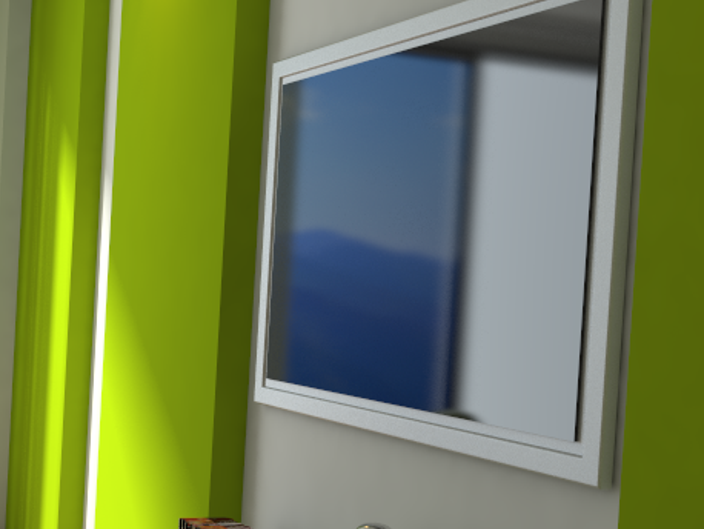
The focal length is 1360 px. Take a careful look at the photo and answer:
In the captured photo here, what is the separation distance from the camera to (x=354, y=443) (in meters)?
3.28

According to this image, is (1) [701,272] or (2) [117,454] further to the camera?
(2) [117,454]

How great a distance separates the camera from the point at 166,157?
4.31 metres

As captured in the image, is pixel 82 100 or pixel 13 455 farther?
pixel 13 455

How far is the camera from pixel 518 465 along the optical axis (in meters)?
2.61

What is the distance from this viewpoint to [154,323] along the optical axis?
4333mm

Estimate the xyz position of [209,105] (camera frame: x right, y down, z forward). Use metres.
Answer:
(-0.42, -0.47, 4.00)

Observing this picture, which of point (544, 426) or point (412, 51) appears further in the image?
point (412, 51)

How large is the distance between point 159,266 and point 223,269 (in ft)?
1.80

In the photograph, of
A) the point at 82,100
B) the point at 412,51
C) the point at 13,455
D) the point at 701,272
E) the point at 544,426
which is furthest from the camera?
the point at 13,455

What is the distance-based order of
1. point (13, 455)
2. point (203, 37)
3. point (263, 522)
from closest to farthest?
point (263, 522)
point (203, 37)
point (13, 455)

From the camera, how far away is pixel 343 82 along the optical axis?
338 centimetres

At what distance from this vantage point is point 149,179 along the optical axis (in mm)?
4454

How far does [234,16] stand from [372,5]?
25.8 inches

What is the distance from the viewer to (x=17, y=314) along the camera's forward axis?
6.02m

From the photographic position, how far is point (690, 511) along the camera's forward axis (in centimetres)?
208

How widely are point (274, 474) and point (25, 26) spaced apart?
10.4ft

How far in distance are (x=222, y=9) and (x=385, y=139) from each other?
101 centimetres

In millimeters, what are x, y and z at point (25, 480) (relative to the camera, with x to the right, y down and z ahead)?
(-1403, 928, 5739)

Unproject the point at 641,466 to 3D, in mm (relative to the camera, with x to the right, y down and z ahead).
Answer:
(456, 321, 2186)

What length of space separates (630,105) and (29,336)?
391 centimetres

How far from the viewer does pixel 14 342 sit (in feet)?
19.8

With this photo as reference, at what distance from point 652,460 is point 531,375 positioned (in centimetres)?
46
